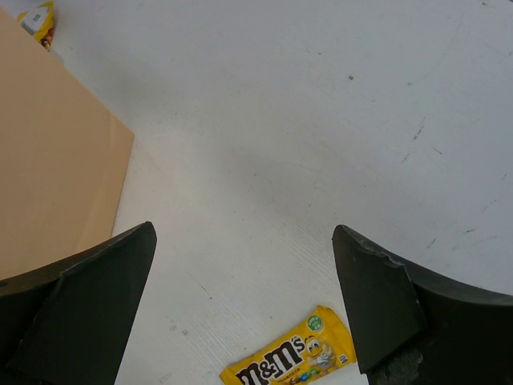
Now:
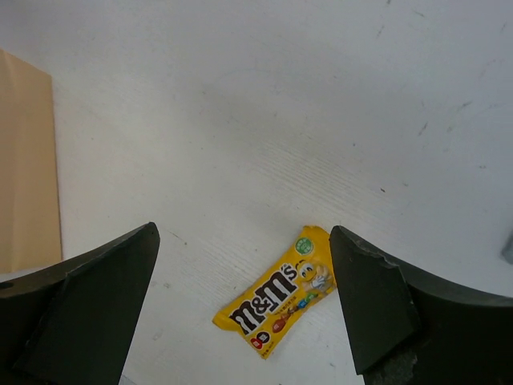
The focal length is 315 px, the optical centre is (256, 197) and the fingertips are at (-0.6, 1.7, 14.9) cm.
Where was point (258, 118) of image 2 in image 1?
[295, 205]
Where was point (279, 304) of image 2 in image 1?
[283, 372]
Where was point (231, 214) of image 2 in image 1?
[256, 281]
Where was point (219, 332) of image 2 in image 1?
out of view
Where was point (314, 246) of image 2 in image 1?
[324, 325]
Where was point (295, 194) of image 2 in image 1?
[314, 275]
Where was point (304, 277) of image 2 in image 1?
[310, 351]
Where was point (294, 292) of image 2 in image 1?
[299, 364]
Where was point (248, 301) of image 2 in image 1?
[256, 364]
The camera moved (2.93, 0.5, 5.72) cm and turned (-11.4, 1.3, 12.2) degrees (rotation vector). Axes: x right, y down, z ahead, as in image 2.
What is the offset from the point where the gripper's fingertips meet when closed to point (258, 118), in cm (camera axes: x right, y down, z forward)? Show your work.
In image 1: (295, 205)
Lens distortion: small
Corrected for the turn = (295, 205) rotated by (11.4, -1.3, -12.2) degrees = (282, 134)
Shift in x = 282 − 258 = 24 px
Pixels from centre = 282 − 256 = 26 px
Depth = (focal length × move right − pixels from centre × move ahead) / shift = (315 × 2.93 − 26 × 5.72) / 24 = (922.95 − 148.72) / 24 = 774.23 / 24 = 32.3 cm
Right of the camera = (x − centre x) × depth / focal length = (258 − 256) × 32.3 / 315 = 0.2 cm
Down from the camera = (y − centre y) × depth / focal length = (118 − 197) × 32.3 / 315 = -8.1 cm
Offset = (right, down, depth) − fingertips = (0.2, -8.1, 32.3) − (-0.6, 1.7, 14.9) = (0.8, -9.8, 17.4) cm
Between the fingers? no
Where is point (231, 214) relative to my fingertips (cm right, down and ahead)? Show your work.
In image 1: (256, 281)
Lens distortion: small
Corrected for the turn = (256, 281) rotated by (11.4, -1.3, -12.2) degrees = (260, 216)
Shift in x = 260 − 231 = 29 px
Pixels from centre = 260 − 256 = 4 px
Depth = (focal length × move right − pixels from centre × move ahead) / shift = (315 × 2.93 − 4 × 5.72) / 29 = (922.95 − 22.88) / 29 = 900.07 / 29 = 31.0 cm
Right of the camera = (x − centre x) × depth / focal length = (231 − 256) × 31.0 / 315 = -2.5 cm
Down from the camera = (y − centre y) × depth / focal length = (214 − 197) × 31.0 / 315 = 1.7 cm
Offset = (right, down, depth) − fingertips = (-2.5, 1.7, 31.0) − (-0.6, 1.7, 14.9) = (-1.9, 0.0, 16.1) cm
Between the fingers? no
